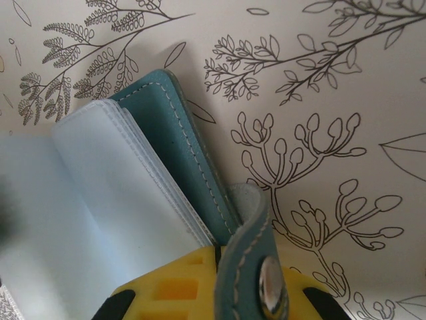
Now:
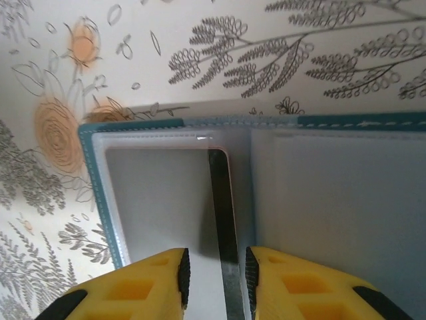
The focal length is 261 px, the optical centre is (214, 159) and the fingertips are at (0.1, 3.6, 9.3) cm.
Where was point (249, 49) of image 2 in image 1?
[46, 89]
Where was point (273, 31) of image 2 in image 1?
[51, 75]
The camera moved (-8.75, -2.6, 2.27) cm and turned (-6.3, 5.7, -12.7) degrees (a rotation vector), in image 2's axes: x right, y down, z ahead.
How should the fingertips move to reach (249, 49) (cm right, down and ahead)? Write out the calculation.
Match in image 1: (46, 89)
Lens distortion: small
Without the rotation = (46, 89) rotated by (6.3, -5.7, 12.7) degrees = (24, 8)
Disparity in x = 24 - 249 = -225 px
Pixels from centre = 24 - 214 = -190 px
Depth = (focal length · move right - pixels from centre · move ahead) / disparity = (261 · (-8.75) - (-190) · 2.27) / (-225) = (-2283.75 - (-431.3)) / (-225) = -1852.45 / (-225) = 8.2 cm
Right of the camera = (x - centre x) · depth / focal length = (249 - 214) · 8.2 / 261 = 1.1 cm
Down from the camera = (y - centre y) · depth / focal length = (49 - 159) · 8.2 / 261 = -3.5 cm
From the fingertips = (right, down, depth) - fingertips = (1.1, -3.5, 8.2) - (0.1, 3.6, 9.3) = (1.0, -7.1, -1.1) cm
Between the fingers? no
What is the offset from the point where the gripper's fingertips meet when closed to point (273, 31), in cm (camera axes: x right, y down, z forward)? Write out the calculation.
Match in image 1: (51, 75)
Lens distortion: small
Without the rotation = (51, 75) rotated by (6.3, -5.7, 12.7) degrees = (32, -7)
Disparity in x = 32 - 273 = -241 px
Pixels from centre = 32 - 214 = -182 px
Depth = (focal length · move right - pixels from centre · move ahead) / disparity = (261 · (-8.75) - (-182) · 2.27) / (-241) = (-2283.75 - (-413.14)) / (-241) = -1870.61 / (-241) = 7.8 cm
Right of the camera = (x - centre x) · depth / focal length = (273 - 214) · 7.8 / 261 = 1.8 cm
Down from the camera = (y - centre y) · depth / focal length = (31 - 159) · 7.8 / 261 = -3.8 cm
From the fingertips = (right, down, depth) - fingertips = (1.8, -3.8, 7.8) - (0.1, 3.6, 9.3) = (1.7, -7.4, -1.5) cm
Between the fingers? no
